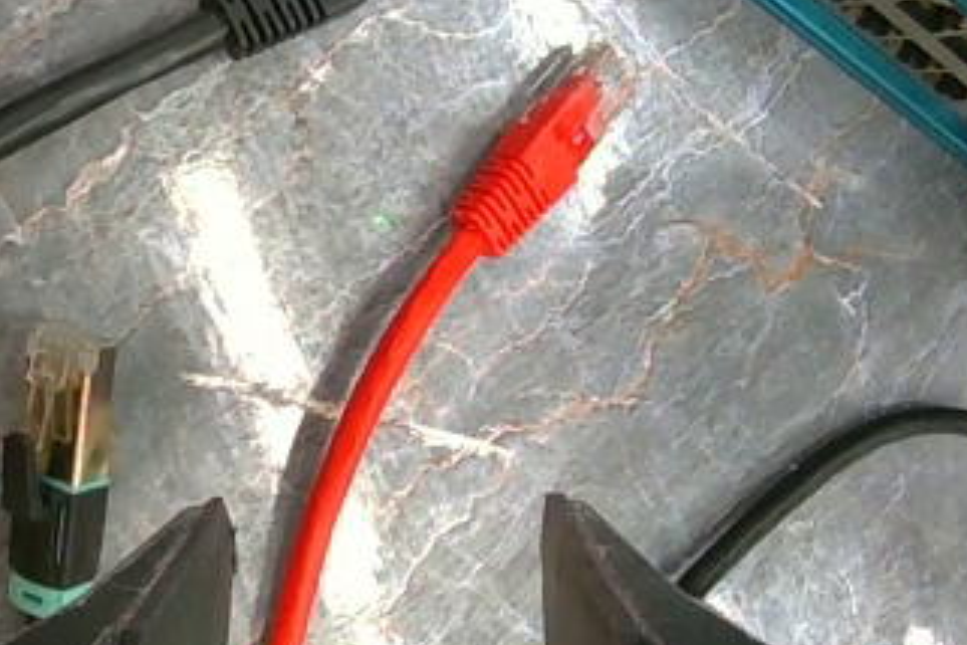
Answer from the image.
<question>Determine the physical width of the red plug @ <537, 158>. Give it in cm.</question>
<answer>around 1.4 cm</answer>
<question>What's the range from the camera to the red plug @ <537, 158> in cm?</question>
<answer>around 20.2 cm</answer>
